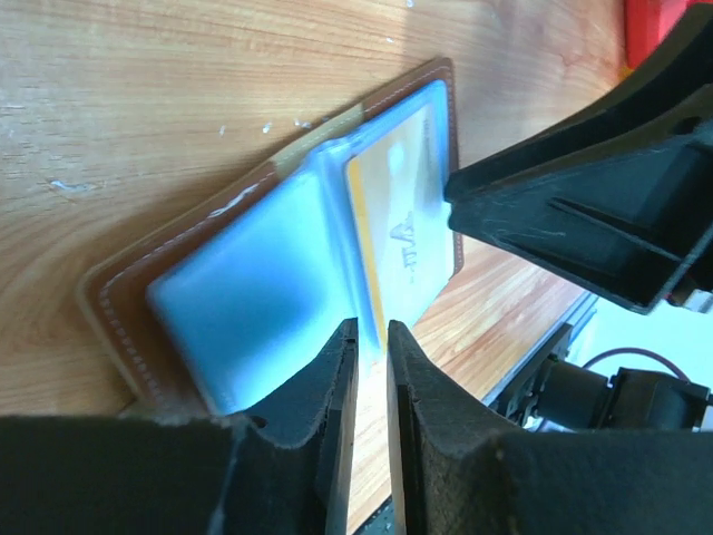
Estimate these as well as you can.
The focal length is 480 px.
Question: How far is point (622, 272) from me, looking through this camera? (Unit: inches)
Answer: 7.0 inches

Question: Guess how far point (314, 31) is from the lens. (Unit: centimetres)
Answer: 13.6 centimetres

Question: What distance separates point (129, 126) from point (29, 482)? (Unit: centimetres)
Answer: 8.9 centimetres

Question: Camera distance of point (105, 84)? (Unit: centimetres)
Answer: 9.8 centimetres

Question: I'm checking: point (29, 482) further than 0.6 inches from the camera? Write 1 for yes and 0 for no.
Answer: 1

